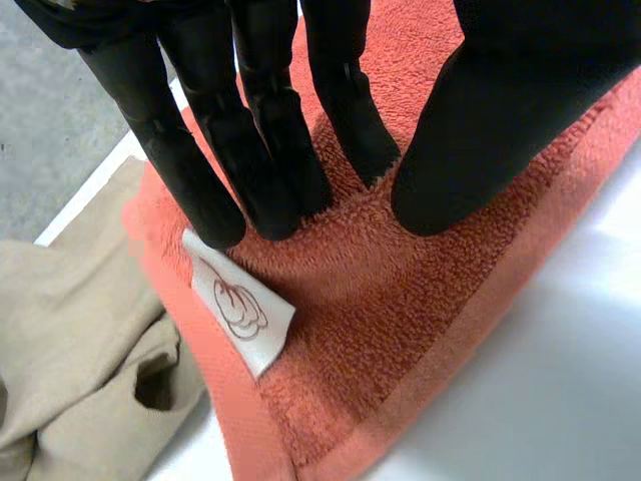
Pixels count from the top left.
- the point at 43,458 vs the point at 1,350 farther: the point at 1,350
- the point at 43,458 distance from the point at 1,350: 93 millimeters
